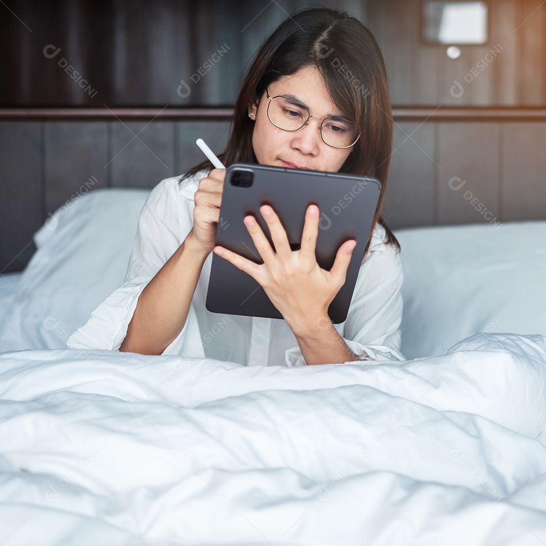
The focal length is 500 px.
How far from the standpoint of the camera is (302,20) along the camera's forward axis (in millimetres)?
887

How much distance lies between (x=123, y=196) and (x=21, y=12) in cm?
63

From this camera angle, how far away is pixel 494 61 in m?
1.41

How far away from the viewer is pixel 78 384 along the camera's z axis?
1.84 ft

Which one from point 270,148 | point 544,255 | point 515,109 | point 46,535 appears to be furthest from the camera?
point 515,109

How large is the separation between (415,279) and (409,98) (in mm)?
621

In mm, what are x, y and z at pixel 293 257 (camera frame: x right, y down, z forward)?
(28, -21, 684)

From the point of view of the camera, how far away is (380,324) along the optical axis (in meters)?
0.92

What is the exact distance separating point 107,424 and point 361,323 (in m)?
0.58

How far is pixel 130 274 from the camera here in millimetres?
917

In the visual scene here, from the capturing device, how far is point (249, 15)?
1.41 meters

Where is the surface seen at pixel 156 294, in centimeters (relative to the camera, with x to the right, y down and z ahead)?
(-18, 3, 77)

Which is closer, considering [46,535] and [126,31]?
[46,535]

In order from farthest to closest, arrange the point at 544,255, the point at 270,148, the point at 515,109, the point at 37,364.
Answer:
the point at 515,109 → the point at 544,255 → the point at 270,148 → the point at 37,364

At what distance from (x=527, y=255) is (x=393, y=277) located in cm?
31

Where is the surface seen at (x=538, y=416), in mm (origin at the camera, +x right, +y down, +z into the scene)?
(306, 166, 581)

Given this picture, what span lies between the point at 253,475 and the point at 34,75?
1.40 meters

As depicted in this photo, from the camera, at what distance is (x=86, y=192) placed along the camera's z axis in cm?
144

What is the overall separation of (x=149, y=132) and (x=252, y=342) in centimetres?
78

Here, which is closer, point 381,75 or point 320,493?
point 320,493

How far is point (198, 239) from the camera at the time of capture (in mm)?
731

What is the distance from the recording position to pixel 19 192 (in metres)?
1.42
